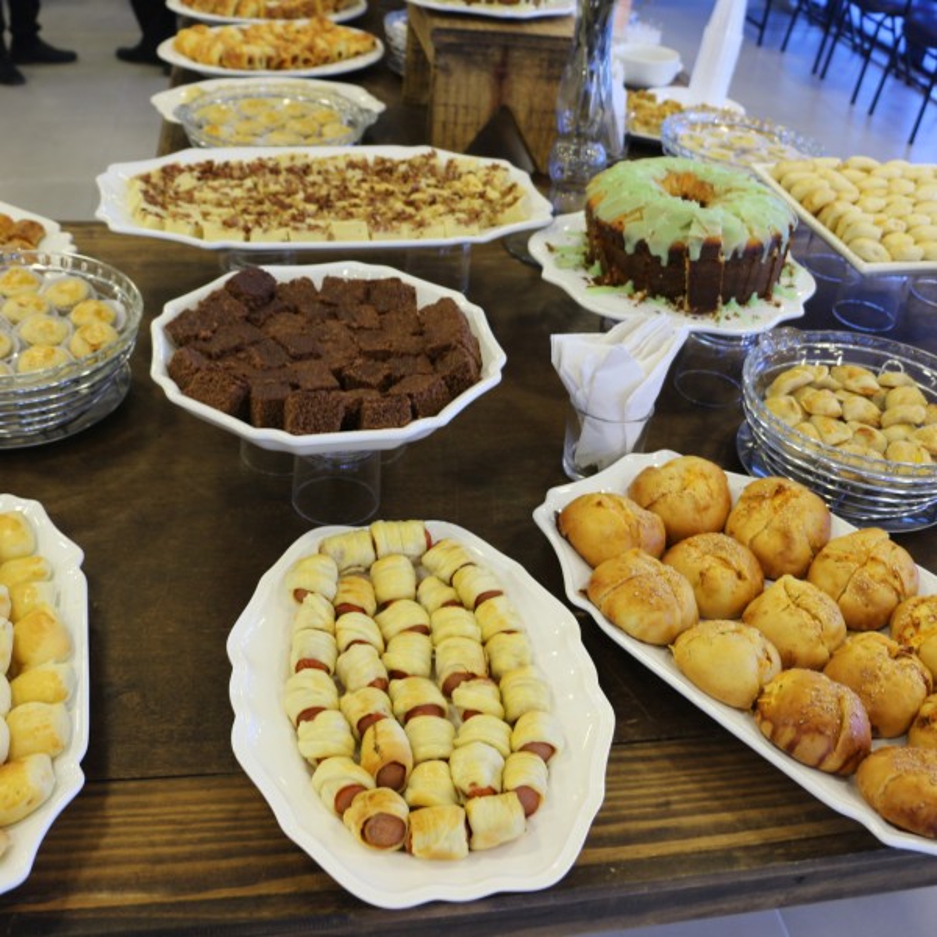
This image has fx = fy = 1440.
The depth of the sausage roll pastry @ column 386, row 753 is 0.960 m.
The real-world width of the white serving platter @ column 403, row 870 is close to 0.255 m.
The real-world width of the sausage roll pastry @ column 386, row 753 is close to 0.033 m.
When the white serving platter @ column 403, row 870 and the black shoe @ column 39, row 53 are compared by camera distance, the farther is the black shoe.
